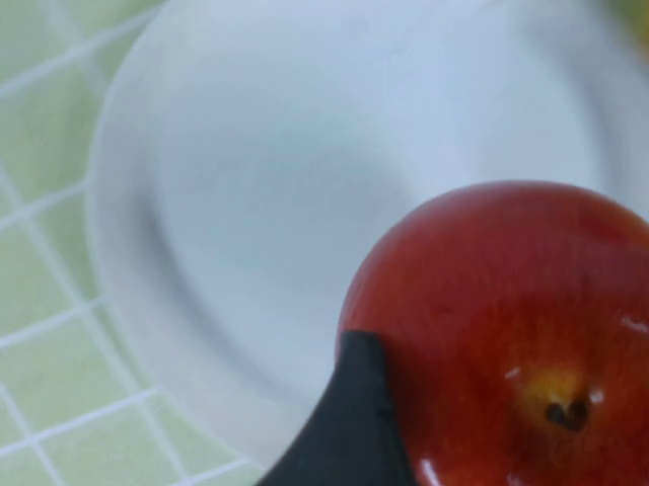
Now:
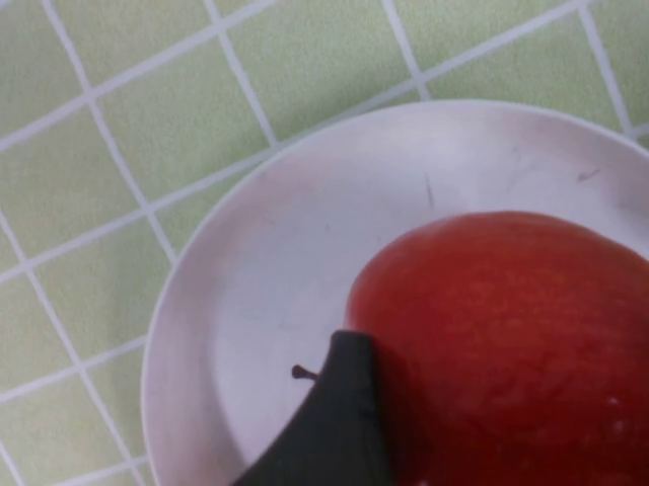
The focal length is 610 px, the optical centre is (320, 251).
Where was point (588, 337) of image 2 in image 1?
moved
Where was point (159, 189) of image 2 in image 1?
[97, 21]
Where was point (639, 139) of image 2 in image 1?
out of view
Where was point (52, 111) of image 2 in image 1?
out of view
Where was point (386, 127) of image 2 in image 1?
out of view
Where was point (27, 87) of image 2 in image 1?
out of view
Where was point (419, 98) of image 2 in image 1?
out of view
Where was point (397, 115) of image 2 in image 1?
out of view
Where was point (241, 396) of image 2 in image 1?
[190, 233]
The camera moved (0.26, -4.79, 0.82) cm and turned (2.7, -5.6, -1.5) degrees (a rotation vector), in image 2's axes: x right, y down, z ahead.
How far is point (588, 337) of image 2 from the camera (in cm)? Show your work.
Match in image 1: it moved, so can't triangulate
Depth by eye ≈ 8.6 cm
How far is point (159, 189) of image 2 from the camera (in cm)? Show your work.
Match in image 1: (97, 21)
Lens distortion: small
Without the rotation = (97, 21) rotated by (-2.7, 5.6, 1.5) degrees = (171, 55)
Parallax in y = 55 - 189 = -134 px
Pixels from centre = 55 - 251 = -196 px
Depth = (focal length · move down - pixels from centre · move ahead) / parallax = (610 · (-4.79) - (-196) · 0.82) / (-134) = (-2921.9 - (-160.72)) / (-134) = -2761.18 / (-134) = 20.6 cm
